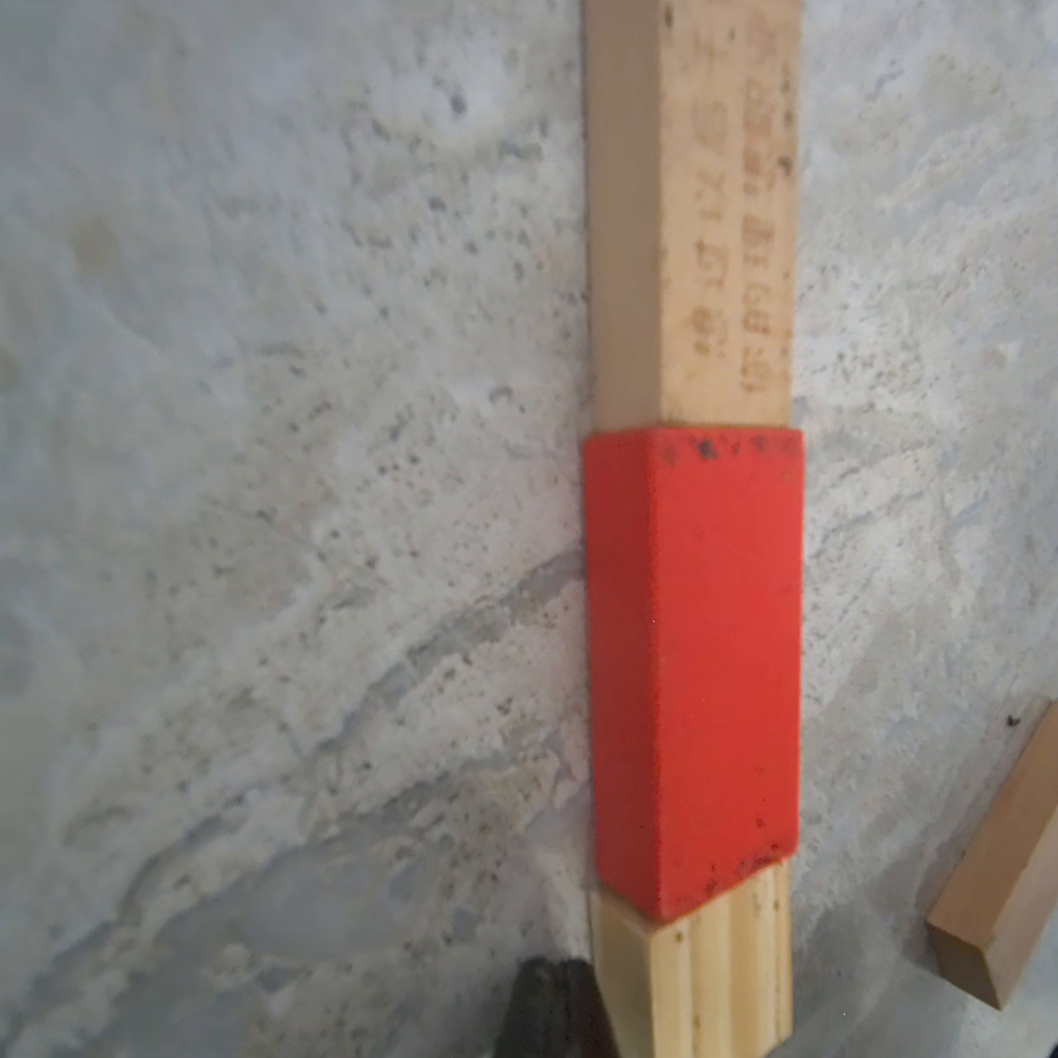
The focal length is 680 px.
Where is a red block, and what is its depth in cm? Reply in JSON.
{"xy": [696, 496], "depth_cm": 8.2}
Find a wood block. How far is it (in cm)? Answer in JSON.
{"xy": [998, 900], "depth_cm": 15.3}
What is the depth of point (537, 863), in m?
0.09
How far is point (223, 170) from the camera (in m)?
0.06
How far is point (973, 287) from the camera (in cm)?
14.1
